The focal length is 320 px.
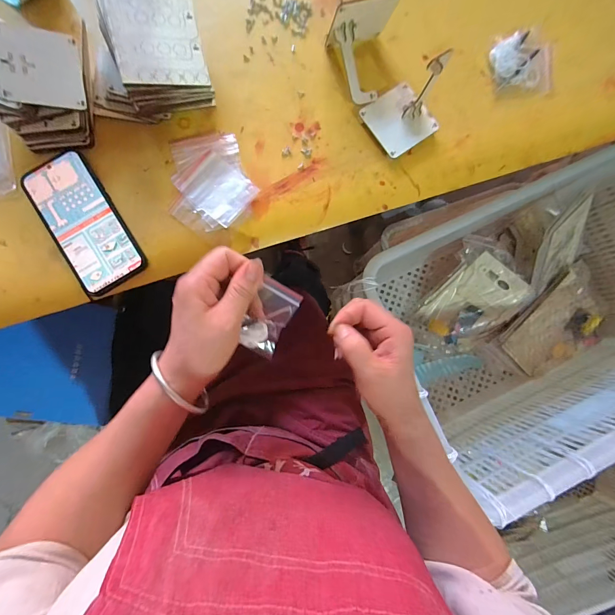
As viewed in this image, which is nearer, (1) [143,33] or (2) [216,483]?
(2) [216,483]

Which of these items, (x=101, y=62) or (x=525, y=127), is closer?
(x=101, y=62)

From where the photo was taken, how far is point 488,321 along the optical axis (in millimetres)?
765

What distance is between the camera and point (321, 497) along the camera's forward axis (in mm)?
279

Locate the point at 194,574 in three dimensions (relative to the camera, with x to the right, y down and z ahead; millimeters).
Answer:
(-73, 171, 199)

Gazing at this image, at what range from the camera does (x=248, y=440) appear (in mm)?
419

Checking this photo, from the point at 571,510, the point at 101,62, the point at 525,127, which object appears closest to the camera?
the point at 101,62

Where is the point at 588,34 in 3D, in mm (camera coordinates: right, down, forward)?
(372, -365, 455)

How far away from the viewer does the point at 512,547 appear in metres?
0.944

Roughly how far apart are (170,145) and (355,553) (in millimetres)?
447

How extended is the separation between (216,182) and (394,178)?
219 mm

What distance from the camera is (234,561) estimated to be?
0.693 feet

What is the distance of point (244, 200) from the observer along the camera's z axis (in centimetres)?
37.5

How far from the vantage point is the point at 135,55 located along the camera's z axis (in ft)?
1.044

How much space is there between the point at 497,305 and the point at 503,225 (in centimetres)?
18.4

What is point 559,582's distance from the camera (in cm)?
88.8

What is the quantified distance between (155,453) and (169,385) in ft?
0.260

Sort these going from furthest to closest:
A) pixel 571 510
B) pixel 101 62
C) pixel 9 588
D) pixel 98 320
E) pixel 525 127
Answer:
pixel 571 510 > pixel 98 320 > pixel 525 127 > pixel 101 62 > pixel 9 588

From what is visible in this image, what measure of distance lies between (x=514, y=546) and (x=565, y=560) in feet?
0.421

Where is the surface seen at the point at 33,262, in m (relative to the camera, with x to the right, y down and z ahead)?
(-0.318, -0.053, 0.351)

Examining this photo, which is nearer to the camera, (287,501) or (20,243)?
(287,501)

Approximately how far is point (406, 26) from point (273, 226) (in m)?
0.322

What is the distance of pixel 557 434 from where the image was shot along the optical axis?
0.570 m
